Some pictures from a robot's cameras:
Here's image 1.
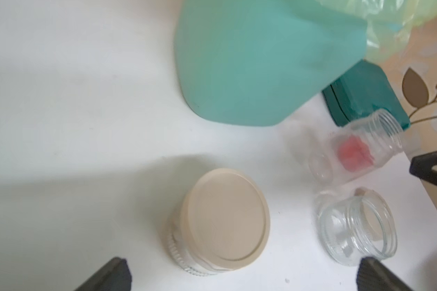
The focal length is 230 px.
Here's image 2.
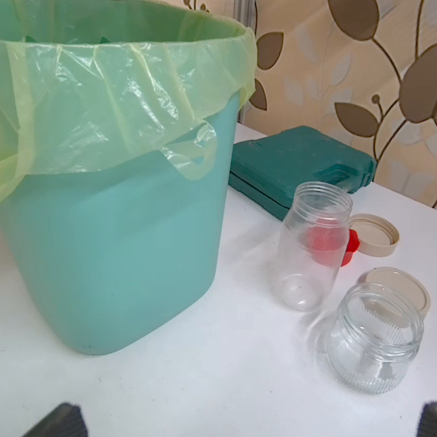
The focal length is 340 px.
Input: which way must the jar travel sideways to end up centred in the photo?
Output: Left
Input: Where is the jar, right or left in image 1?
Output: Right
